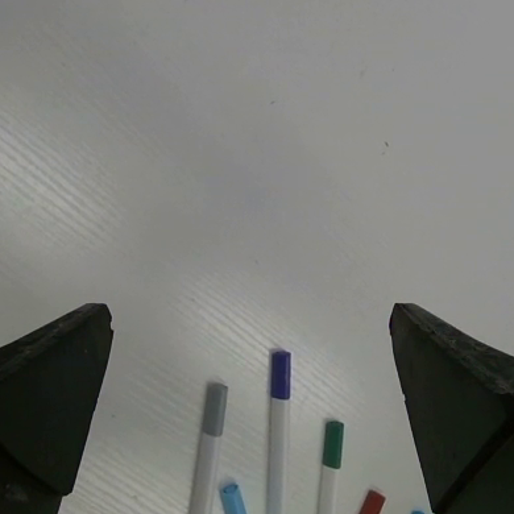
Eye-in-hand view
From the fingertips, the distance to the purple cap at pixel (280,389) comes to 20.4 centimetres.
Relative to my fingers, the green cap at pixel (332,455) is on my right.
The along-axis distance from the fingertips to the green cap at pixel (332,455) works out to 3.7 centimetres.
